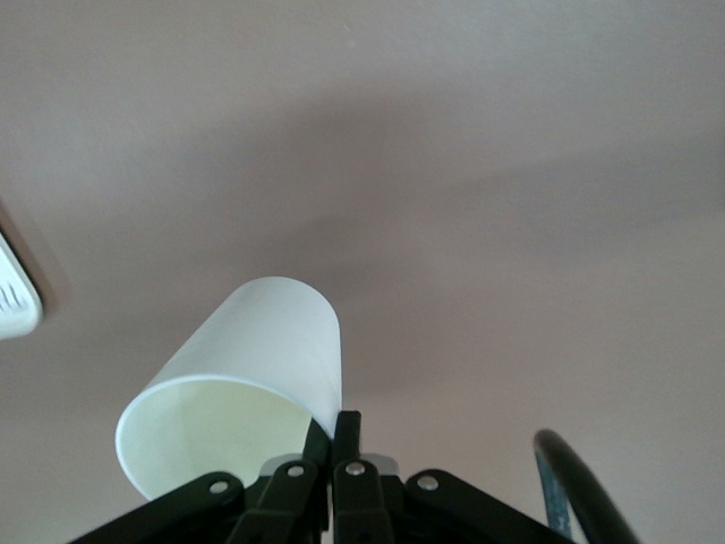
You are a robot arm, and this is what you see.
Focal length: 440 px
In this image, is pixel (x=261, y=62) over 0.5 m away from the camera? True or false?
false
